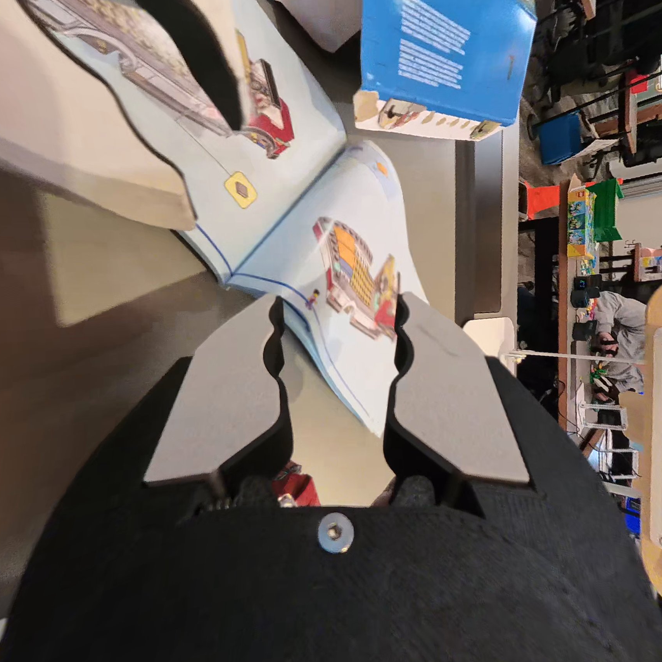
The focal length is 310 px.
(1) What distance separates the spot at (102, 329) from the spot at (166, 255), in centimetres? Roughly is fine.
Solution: About 4 cm, straight-line.
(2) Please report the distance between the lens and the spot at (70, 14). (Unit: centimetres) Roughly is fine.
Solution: I'd estimate 12 cm.
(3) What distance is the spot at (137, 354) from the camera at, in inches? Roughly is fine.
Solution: Roughly 6 in from the viewpoint.
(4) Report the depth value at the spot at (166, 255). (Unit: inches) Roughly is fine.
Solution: 6 in, roughly.
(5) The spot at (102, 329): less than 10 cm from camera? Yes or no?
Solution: no
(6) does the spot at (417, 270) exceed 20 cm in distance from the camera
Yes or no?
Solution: yes
